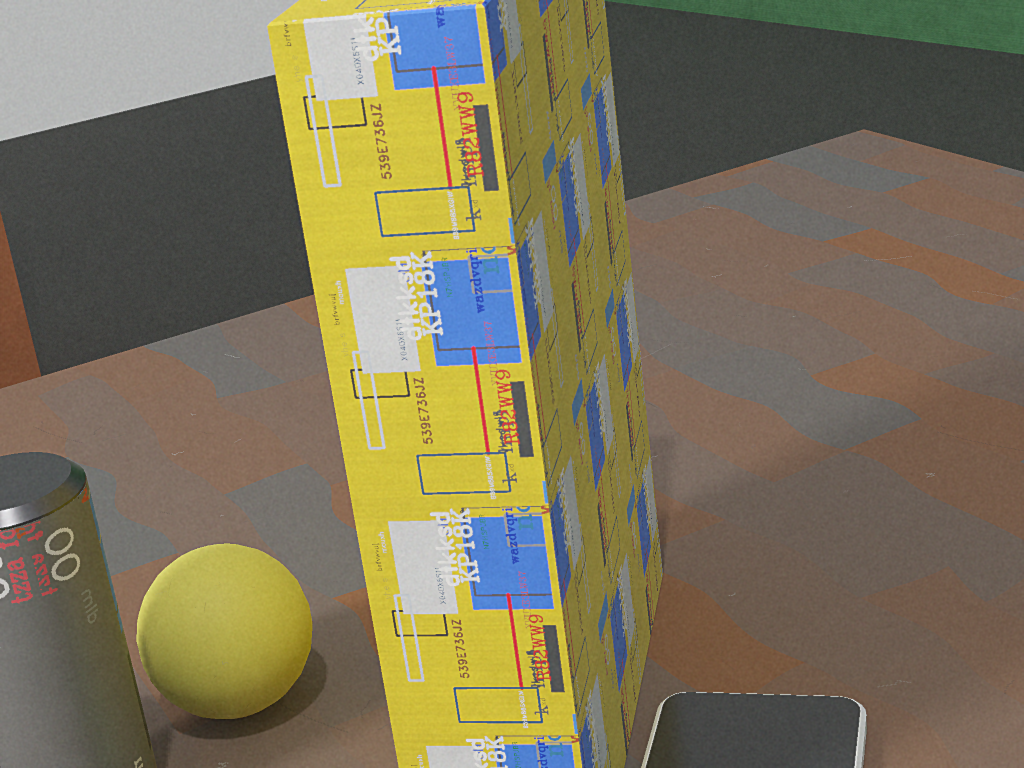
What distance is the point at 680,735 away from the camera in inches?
24.81

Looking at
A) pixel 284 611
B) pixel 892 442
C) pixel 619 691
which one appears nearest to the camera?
pixel 619 691

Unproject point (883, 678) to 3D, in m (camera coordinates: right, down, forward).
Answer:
(0.138, 0.109, 0.661)

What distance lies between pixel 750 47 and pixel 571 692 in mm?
4491

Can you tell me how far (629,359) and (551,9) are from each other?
0.172 metres

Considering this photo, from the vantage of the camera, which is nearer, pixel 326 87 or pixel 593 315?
pixel 326 87

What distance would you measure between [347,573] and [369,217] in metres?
0.328

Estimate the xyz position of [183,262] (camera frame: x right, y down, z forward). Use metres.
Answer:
(-0.691, -0.256, 3.755)

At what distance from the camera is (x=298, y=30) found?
468 mm

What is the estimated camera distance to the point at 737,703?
644 mm

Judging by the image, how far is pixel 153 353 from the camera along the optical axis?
3.489 ft

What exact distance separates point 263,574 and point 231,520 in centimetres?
18.2

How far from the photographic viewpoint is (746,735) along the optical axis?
2.052 feet

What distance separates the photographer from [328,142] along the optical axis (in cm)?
47.9

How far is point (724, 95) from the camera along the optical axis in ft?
14.589

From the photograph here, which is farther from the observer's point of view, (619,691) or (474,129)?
(619,691)

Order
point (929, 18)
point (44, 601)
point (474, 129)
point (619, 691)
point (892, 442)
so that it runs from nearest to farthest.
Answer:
1. point (474, 129)
2. point (44, 601)
3. point (619, 691)
4. point (892, 442)
5. point (929, 18)

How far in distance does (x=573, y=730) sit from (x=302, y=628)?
0.536 feet

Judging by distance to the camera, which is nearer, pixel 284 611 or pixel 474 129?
pixel 474 129

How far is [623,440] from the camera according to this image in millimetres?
657

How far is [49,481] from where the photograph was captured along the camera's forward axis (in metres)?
0.589

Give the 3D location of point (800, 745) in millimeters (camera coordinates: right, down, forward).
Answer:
(100, 125, 616)

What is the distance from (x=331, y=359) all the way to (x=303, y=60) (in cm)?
8.6
